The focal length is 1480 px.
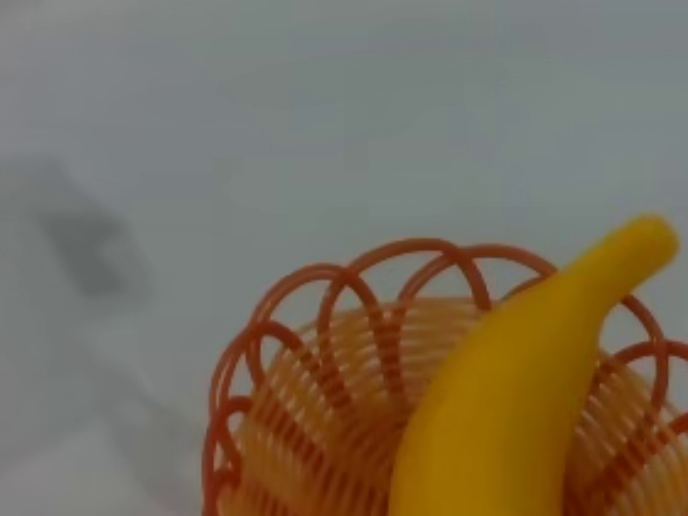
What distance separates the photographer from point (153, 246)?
44.8 cm

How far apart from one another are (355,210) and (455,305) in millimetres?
92

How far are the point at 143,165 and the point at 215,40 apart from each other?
9.2 cm

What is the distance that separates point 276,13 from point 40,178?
14.7 cm

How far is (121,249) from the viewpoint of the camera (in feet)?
1.463

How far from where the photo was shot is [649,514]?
1.137ft

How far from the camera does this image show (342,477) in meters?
0.359

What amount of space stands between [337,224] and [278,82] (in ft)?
0.298

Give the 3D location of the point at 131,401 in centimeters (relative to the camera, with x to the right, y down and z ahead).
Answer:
(-5.6, 3.8, 39.0)

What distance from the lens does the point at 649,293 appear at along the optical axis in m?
0.448

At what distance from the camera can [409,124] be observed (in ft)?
1.706

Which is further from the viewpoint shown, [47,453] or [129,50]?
[129,50]

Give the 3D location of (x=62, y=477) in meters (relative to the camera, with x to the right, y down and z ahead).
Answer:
(-0.070, 0.055, 0.366)

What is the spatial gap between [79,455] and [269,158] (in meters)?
0.154

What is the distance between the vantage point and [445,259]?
1.318 ft

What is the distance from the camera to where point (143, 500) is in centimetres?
36.2

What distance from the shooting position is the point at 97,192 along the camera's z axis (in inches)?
18.49

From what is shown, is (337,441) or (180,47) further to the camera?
(180,47)

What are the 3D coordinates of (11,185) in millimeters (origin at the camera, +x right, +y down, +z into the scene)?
(-106, -23, 470)

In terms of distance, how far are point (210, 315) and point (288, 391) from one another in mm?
68
